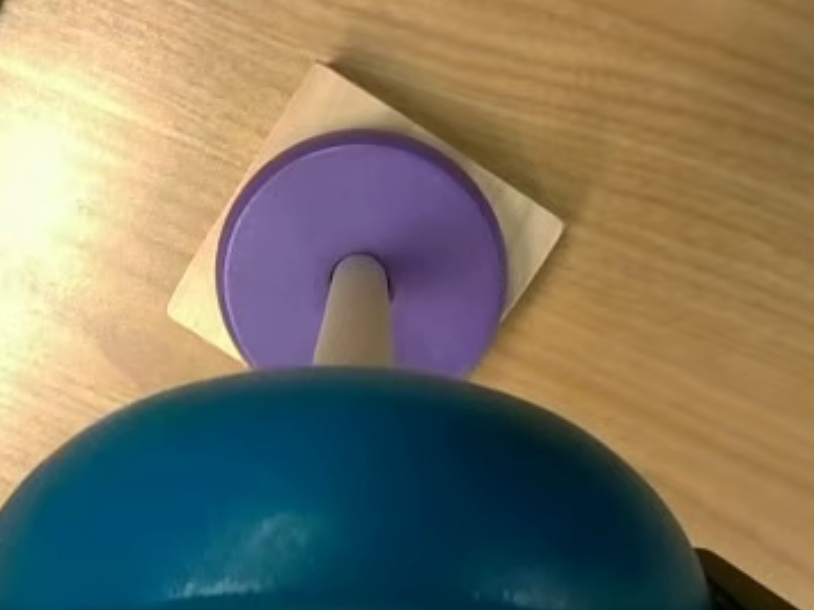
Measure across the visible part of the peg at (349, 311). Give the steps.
Actual span ≈ 1.4 cm
Edges: (324, 311), (390, 311)
Apparent span = 390 − 324 = 66 px
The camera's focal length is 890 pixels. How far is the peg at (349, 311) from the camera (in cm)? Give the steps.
Distance from the camera = focal length × actual span / apparent span = 890 × 1.4 / 66 = 18.9 cm
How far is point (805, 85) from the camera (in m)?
0.253
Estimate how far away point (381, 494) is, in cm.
6.1
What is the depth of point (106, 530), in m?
0.064
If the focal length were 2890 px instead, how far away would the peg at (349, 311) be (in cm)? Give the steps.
Distance from the camera = focal length × actual span / apparent span = 2890 × 1.4 / 66 = 61.3 cm
